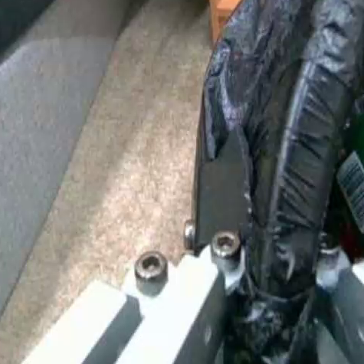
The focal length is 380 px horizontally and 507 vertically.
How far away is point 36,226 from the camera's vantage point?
48.7 centimetres

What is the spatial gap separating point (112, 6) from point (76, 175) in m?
0.29

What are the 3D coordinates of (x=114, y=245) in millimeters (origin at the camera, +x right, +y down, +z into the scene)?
(-82, 58, 474)

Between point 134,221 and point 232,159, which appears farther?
point 134,221

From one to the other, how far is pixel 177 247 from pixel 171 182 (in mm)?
87

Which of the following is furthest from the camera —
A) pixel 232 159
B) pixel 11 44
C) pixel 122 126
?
pixel 122 126

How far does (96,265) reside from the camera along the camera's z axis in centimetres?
46.2

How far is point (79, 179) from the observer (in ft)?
1.79

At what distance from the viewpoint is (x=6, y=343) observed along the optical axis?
0.42 meters

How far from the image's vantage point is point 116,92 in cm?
66.1

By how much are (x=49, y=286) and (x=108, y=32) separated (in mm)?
386

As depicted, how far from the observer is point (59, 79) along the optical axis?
52.0 centimetres

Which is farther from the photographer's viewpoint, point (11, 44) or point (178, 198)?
point (178, 198)

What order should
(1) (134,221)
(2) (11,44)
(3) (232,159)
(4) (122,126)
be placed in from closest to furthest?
(3) (232,159) → (2) (11,44) → (1) (134,221) → (4) (122,126)

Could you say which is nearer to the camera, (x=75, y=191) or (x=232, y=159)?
(x=232, y=159)

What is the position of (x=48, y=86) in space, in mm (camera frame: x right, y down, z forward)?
(-171, -93, 494)

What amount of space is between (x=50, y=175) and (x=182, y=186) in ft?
0.57

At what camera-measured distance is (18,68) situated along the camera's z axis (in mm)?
429

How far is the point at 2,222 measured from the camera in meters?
0.42

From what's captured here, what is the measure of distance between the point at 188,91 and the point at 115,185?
0.626ft

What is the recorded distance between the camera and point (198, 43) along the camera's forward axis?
2.355 feet

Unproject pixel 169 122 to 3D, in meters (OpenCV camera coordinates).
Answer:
(-0.019, -0.072, 0.599)
